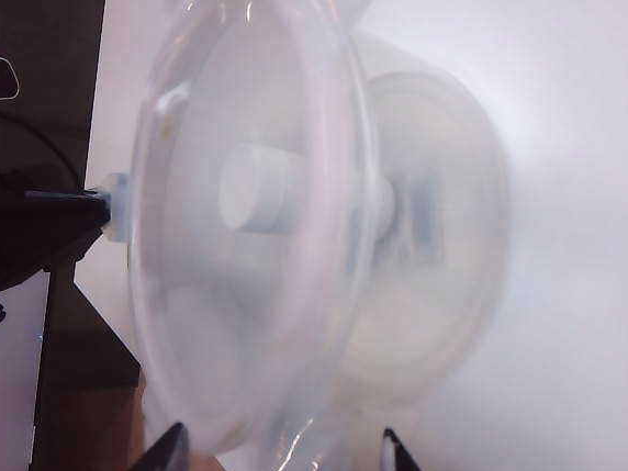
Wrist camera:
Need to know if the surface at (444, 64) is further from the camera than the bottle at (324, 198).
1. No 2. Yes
2. Yes
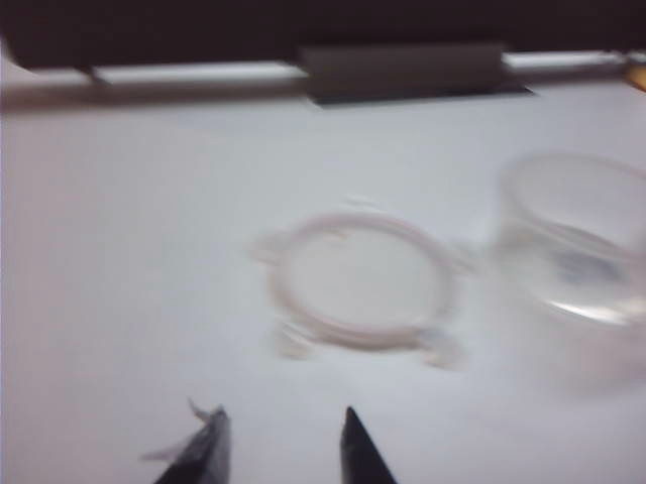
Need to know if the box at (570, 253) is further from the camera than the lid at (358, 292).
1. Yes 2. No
1. Yes
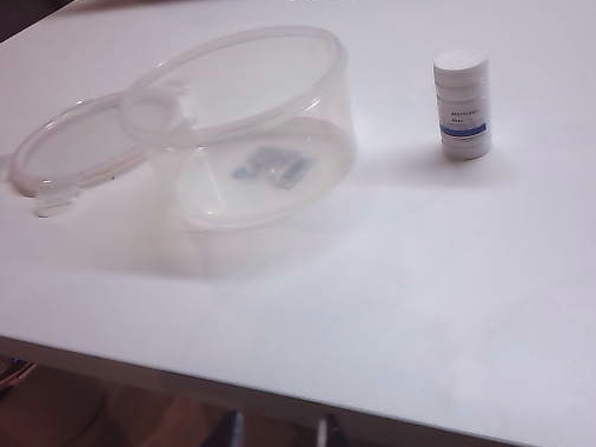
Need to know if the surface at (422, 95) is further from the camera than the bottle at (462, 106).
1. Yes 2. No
1. Yes
